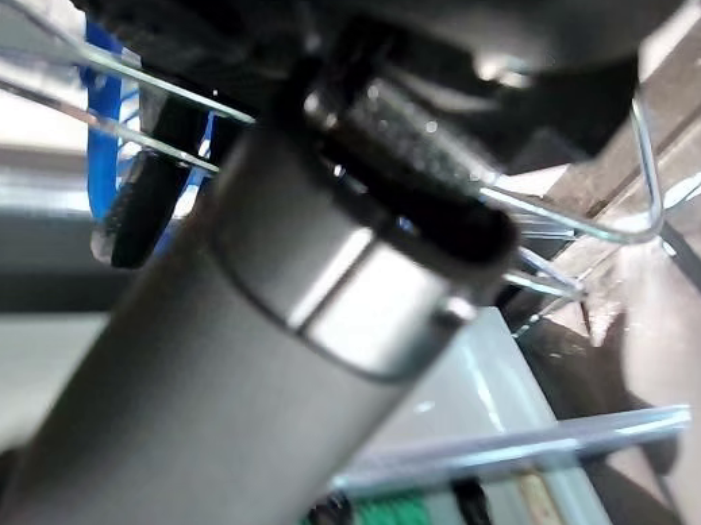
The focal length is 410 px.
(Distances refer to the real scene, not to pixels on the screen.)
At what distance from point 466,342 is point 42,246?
91.6 cm

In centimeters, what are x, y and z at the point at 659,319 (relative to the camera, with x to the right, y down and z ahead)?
(71.5, 13.1, 97.5)

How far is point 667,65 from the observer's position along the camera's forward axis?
30.67 inches

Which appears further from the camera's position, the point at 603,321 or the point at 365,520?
the point at 603,321

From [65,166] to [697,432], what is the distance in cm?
134.9

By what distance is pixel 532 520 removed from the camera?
2.534 feet

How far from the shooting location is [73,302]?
730mm

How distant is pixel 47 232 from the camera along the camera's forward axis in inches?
23.52

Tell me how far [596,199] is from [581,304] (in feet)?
1.138

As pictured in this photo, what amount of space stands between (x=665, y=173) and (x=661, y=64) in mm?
208

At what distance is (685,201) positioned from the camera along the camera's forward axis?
89.9cm

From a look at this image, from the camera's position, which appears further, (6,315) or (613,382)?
(613,382)

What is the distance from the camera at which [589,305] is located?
1106mm

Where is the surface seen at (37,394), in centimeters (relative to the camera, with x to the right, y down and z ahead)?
(-53.8, 22.7, 66.9)

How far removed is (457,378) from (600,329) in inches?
16.63

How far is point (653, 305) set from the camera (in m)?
0.985

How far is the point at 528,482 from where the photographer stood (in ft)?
2.594

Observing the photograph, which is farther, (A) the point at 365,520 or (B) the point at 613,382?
(B) the point at 613,382

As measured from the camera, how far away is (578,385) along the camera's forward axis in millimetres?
1132

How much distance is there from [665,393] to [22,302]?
135.8cm

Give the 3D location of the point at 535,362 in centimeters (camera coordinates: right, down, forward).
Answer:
(54.1, 29.3, 122.5)
